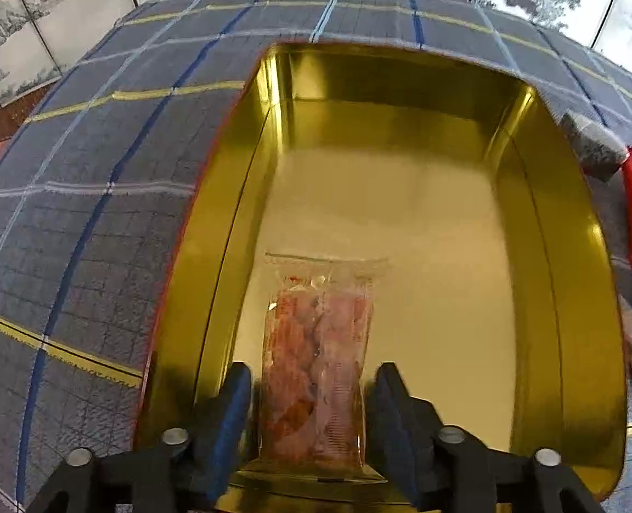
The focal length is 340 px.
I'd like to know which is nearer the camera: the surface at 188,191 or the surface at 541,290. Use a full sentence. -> The surface at 188,191 and the surface at 541,290 differ in depth, and the closer of them is the surface at 541,290.
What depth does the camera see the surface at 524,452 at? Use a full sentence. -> The z-distance from the camera to the surface at 524,452 is 0.116 m.
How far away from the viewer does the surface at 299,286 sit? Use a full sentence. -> The surface at 299,286 lies at roughly 0.138 m from the camera.
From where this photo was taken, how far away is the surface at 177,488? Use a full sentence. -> The z-distance from the camera to the surface at 177,488 is 0.055 m.
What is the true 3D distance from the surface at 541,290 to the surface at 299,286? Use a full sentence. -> The distance of the surface at 541,290 from the surface at 299,286 is about 0.129 m.
